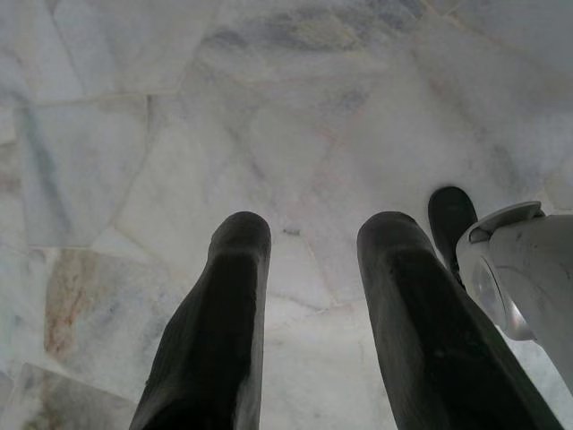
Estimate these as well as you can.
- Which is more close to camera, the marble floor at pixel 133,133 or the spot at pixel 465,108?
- The spot at pixel 465,108 is nearer.
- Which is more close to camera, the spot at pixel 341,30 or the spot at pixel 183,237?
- The spot at pixel 341,30 is nearer.
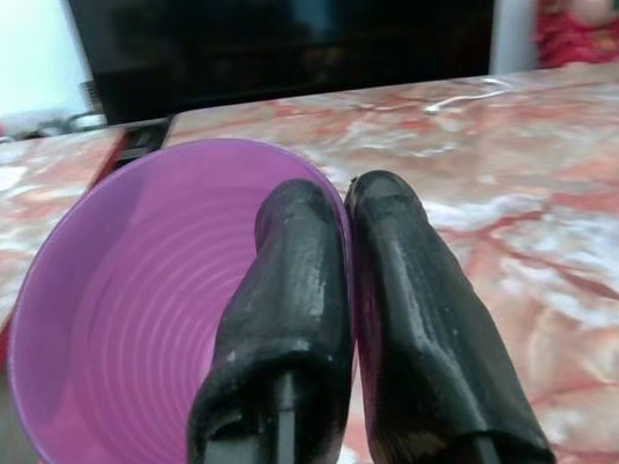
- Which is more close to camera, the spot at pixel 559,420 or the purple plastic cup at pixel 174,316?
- The purple plastic cup at pixel 174,316 is nearer.
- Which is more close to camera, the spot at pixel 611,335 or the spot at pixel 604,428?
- The spot at pixel 604,428 is nearer.
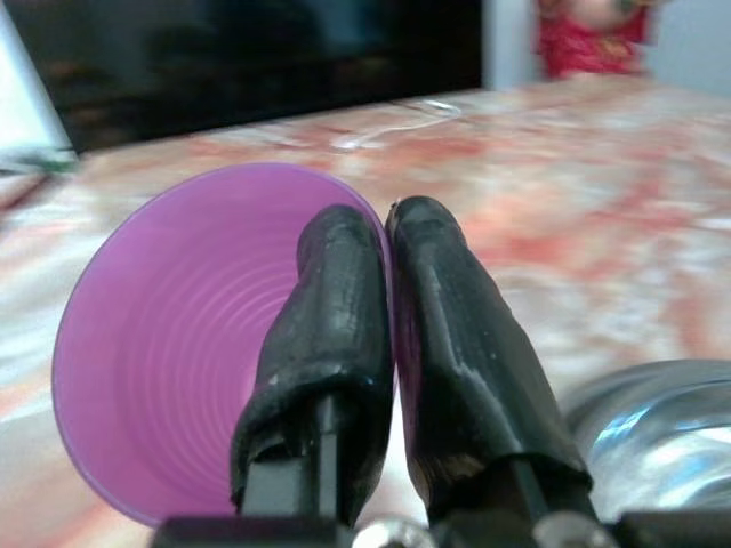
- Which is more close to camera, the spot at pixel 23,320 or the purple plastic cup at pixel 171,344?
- The purple plastic cup at pixel 171,344 is nearer.
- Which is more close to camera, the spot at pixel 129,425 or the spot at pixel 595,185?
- The spot at pixel 129,425 is nearer.
